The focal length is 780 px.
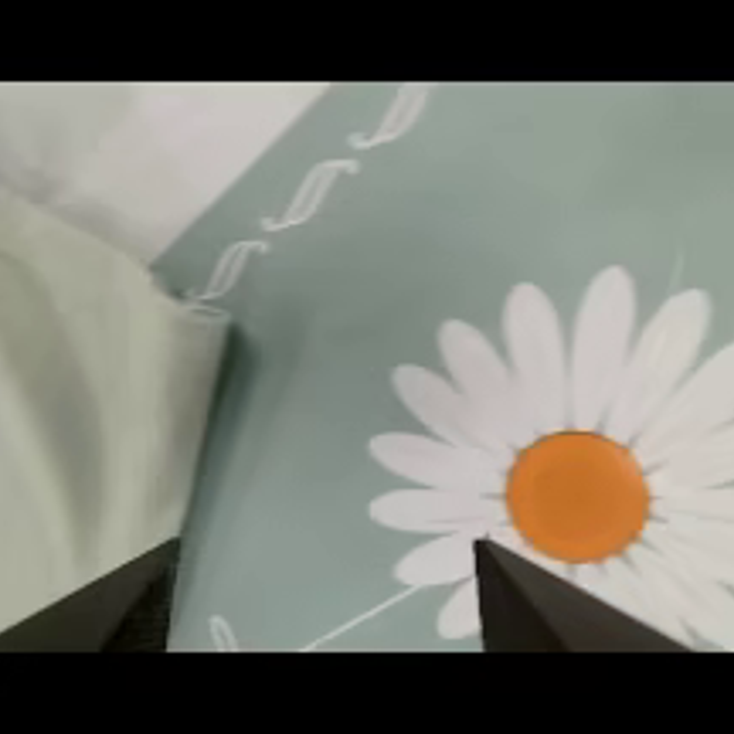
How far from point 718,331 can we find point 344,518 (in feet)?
0.404

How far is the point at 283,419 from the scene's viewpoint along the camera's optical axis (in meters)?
0.257

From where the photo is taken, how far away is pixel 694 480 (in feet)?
0.705

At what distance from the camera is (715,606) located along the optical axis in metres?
0.217

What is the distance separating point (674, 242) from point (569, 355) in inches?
1.53

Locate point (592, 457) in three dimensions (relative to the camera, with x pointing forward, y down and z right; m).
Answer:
(0.223, 0.026, 0.064)

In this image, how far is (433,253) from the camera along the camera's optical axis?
0.759ft

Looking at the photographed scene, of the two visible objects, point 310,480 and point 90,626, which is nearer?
point 90,626

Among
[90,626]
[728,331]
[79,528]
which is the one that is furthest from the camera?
[79,528]

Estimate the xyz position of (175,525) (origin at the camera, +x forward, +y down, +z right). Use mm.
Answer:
(279, 58, -70)

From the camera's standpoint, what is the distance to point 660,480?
0.218 m

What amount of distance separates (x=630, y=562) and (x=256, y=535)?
122mm

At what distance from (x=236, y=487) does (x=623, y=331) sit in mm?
136

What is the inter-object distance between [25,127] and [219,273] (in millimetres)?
92

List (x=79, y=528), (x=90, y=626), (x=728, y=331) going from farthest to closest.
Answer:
(x=79, y=528) > (x=728, y=331) > (x=90, y=626)

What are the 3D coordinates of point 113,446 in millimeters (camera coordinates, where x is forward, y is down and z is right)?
(284, 30, -94)

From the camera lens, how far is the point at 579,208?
0.215 meters

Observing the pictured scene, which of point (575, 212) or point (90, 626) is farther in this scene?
point (575, 212)

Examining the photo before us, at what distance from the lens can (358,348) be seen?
244 millimetres

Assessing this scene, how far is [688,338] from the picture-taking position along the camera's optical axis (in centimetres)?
21.1

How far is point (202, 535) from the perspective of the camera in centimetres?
27.7

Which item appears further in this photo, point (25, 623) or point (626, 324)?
point (626, 324)

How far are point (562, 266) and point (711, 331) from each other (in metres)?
0.041
